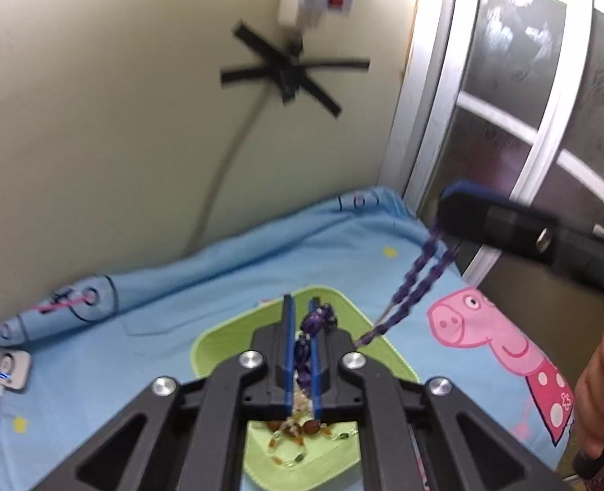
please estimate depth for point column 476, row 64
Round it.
33 cm.

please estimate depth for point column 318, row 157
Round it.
41 cm.

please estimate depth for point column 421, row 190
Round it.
53 cm.

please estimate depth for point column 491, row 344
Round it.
30 cm.

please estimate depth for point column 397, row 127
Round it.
47 cm.

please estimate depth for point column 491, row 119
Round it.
36 cm.

